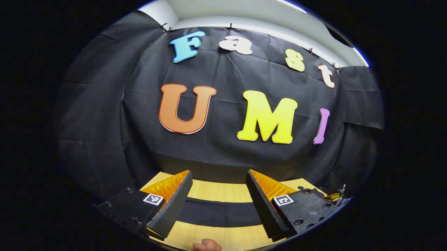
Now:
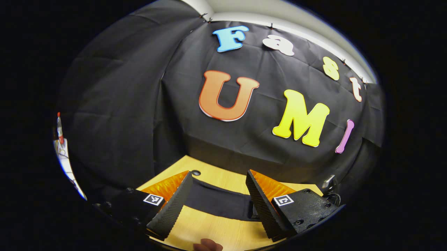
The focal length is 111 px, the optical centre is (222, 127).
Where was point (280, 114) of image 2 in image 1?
[243, 117]
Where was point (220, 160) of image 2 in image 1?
[193, 173]
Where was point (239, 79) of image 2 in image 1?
[195, 89]
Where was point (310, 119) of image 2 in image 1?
[276, 116]
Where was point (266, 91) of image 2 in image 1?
[224, 96]
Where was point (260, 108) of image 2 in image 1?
[221, 114]
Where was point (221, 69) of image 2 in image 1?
[177, 81]
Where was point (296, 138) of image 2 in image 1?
[265, 138]
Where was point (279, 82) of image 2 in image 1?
[236, 85]
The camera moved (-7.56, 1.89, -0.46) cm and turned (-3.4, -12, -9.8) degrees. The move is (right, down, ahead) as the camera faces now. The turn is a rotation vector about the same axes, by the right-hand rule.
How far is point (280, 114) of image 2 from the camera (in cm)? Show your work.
Same point in image 1: (243, 117)
Lens distortion: too large to triangulate
Depth by eye ≈ 51.2 cm
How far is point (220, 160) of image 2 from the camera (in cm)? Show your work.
Same point in image 1: (193, 173)
Lens distortion: too large to triangulate
Depth by eye ≈ 62.9 cm
